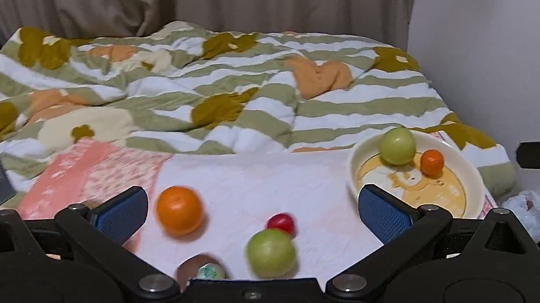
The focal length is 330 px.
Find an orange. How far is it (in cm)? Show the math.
Pixel: (178, 205)
Edge pixels: (168, 187), (190, 232)
Span in pixels = √((190 − 168)² + (232 − 187)²) = 50 px
Physical span ≈ 5.7 cm
Depth = focal length × physical span ÷ span in pixels = 330 × 5.7 ÷ 50 = 37.6 cm
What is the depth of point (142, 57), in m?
1.152
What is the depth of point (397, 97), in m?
0.935
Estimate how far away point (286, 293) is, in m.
0.060
